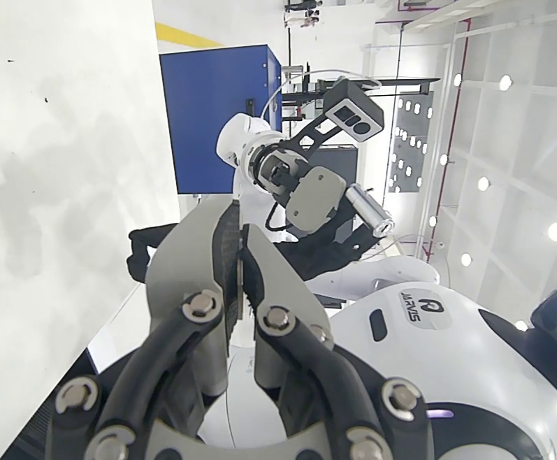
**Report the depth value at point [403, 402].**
7.4 cm

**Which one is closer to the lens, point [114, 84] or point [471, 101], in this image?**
point [114, 84]

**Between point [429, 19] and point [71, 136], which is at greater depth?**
point [429, 19]

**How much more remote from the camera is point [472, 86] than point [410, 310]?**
571.0 cm

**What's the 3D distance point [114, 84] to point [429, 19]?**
776.6 cm

